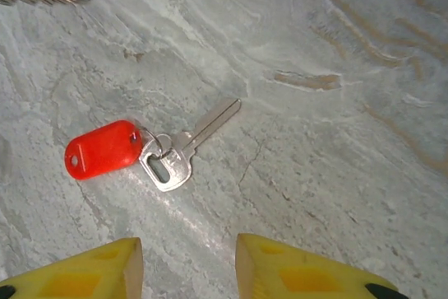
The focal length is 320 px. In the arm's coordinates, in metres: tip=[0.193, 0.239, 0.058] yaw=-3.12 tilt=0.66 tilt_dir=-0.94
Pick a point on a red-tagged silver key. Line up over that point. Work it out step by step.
Red-tagged silver key: at (144, 152)
Going straight down, the gripper lands at: (232, 222)
Error right in the picture ≈ -0.041 m
Error up in the picture ≈ 0.030 m
Picture right, in the arm's axes = (cos(yaw), sin(yaw)) = (cos(-3.12), sin(-3.12)) = (-1.000, -0.022)
Picture up, in the arm's axes = (-sin(yaw), cos(yaw)) = (0.022, -1.000)
Move = error right × picture right + error up × picture up = -0.041 × (-1.000, -0.022) + 0.030 × (0.022, -1.000) = (0.042, -0.029) m
New position = tip + move = (0.193, 0.239) + (0.042, -0.029) = (0.235, 0.210) m
Length of the move = √(0.042² + (-0.029)²) = 0.051 m
Lined up before the move (within 0.02 m)? 0.051 ≥ 0.02, so no
